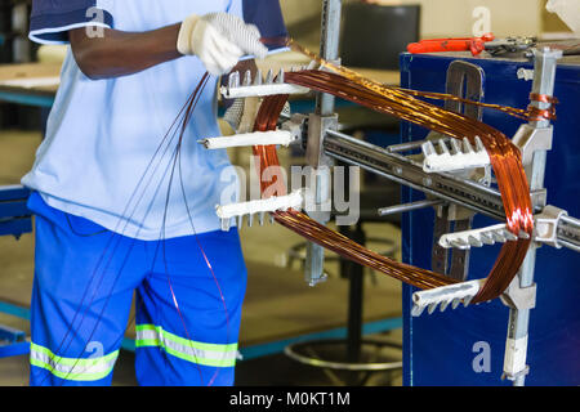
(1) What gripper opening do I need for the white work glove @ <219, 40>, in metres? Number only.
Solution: 0.12
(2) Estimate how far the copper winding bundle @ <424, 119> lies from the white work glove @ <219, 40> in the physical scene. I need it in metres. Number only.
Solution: 0.42
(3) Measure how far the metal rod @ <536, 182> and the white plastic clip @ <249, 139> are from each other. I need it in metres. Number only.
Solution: 0.58
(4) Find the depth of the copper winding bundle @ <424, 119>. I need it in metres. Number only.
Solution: 2.61
